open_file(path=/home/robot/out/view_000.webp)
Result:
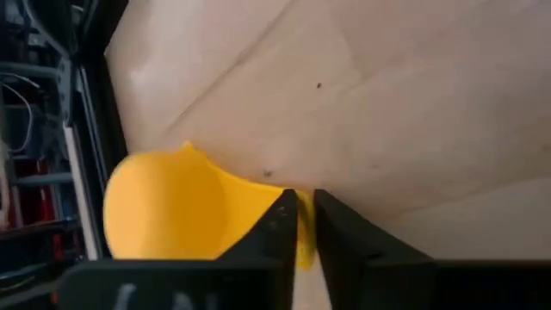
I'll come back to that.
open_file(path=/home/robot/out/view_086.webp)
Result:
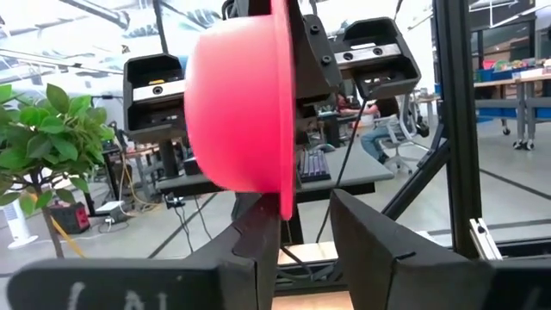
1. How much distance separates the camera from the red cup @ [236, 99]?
8.6 centimeters
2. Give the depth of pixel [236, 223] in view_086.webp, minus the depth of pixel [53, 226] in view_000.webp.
-267.2 centimeters
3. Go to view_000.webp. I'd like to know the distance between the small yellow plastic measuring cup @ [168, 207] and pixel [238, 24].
9.0 centimeters
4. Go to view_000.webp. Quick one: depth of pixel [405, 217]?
8.6 centimeters
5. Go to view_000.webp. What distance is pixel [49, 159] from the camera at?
286.4 centimeters
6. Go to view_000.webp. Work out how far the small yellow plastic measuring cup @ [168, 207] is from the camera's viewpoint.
12.7 centimeters
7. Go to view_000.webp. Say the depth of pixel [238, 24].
12.8 centimeters
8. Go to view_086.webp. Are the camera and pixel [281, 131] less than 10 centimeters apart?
yes
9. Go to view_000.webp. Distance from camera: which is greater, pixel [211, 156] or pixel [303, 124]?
pixel [211, 156]
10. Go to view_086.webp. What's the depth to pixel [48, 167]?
38.7 centimeters
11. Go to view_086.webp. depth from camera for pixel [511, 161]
361.9 centimeters
